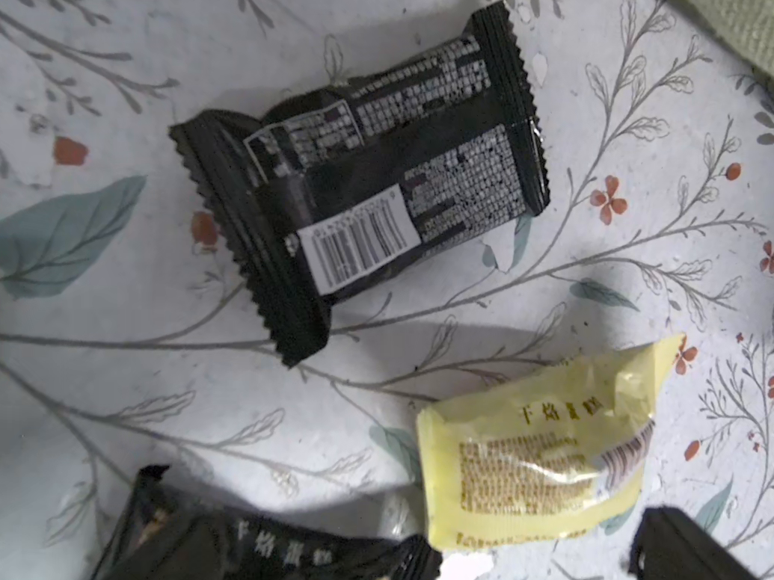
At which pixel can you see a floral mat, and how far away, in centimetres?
<69, 41>, 10.1cm

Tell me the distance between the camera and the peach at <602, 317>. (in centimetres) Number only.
Peach not found

